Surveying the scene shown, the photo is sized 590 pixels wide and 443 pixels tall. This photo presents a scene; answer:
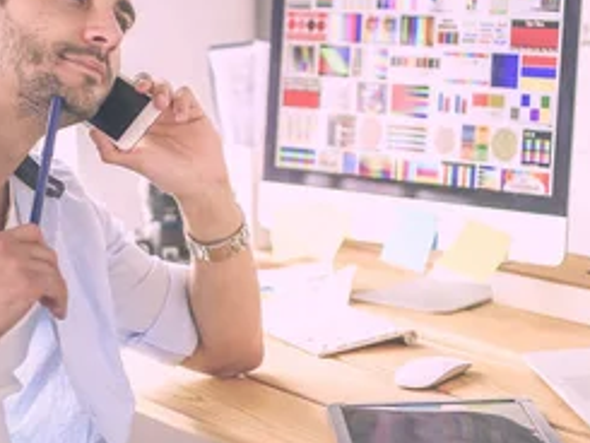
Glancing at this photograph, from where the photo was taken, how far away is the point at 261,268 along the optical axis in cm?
253

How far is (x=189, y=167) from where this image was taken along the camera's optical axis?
207 centimetres

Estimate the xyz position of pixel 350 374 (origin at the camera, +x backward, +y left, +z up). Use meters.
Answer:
(-2.03, -0.07, -0.20)

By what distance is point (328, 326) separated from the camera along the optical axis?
2.20 meters

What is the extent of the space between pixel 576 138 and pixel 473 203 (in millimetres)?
339

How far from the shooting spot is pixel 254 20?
312cm

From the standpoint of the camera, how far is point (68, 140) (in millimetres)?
2926

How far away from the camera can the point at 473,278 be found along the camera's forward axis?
2.24 metres

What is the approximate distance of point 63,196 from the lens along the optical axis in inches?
75.2

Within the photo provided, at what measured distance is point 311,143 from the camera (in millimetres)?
2425

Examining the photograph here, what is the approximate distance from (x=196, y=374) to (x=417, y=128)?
511mm

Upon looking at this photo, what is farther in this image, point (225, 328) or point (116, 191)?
point (116, 191)

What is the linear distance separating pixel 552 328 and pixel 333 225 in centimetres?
41

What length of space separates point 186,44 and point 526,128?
3.27 ft

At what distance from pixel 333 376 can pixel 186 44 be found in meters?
1.15

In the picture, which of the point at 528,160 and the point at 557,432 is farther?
the point at 528,160

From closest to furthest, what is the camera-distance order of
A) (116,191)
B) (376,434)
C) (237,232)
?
(376,434)
(237,232)
(116,191)

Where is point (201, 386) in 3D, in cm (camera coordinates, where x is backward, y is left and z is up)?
(-202, 12, -21)

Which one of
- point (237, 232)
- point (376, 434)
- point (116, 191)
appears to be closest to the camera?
point (376, 434)

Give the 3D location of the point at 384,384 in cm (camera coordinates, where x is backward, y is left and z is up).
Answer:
(-198, -11, -20)

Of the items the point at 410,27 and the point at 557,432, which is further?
the point at 410,27

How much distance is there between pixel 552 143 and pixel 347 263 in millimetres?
511

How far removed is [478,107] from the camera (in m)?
2.24
